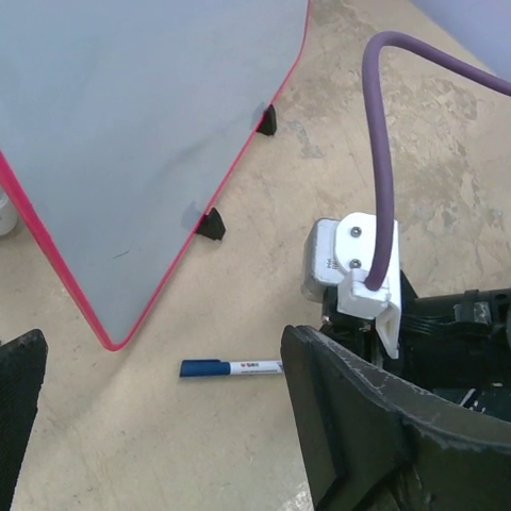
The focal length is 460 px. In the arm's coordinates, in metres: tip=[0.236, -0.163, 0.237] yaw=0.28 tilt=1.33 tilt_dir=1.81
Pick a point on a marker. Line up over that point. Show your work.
Marker: at (207, 366)
Spot straight below the gripper: (131, 429)
Offset right in the picture ≈ 0.057 m
Offset up in the picture ≈ 0.048 m
Picture right, in the arm's axes = (cos(yaw), sin(yaw)) = (cos(0.28), sin(0.28)) = (0.961, 0.276)
Picture up, in the arm's axes = (-sin(yaw), cos(yaw)) = (-0.276, 0.961)
Move = offset right · picture right + offset up · picture up = 0.057 · (0.961, 0.276) + 0.048 · (-0.276, 0.961) = (0.042, 0.062) m
Goal = tip + move = (0.236, -0.163) + (0.042, 0.062) = (0.278, -0.101) m
Distance to move = √(0.042² + 0.062²) = 0.075 m
Lined up before moving (within 0.02 m)? 0.075 ≥ 0.02, so no
